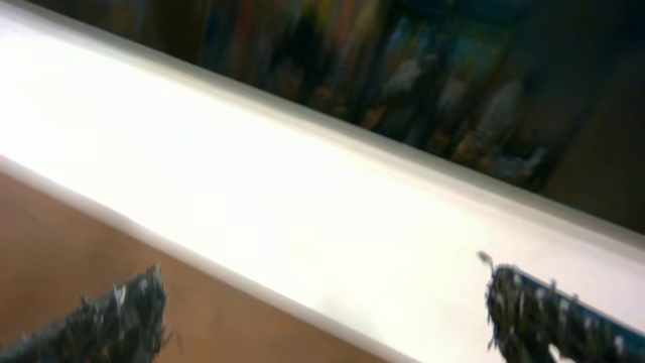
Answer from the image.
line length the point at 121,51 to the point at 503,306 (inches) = 29.3
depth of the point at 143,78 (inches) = 24.5
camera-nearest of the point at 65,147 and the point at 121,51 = point at 121,51
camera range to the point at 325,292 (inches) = 25.0
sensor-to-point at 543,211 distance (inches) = 19.6
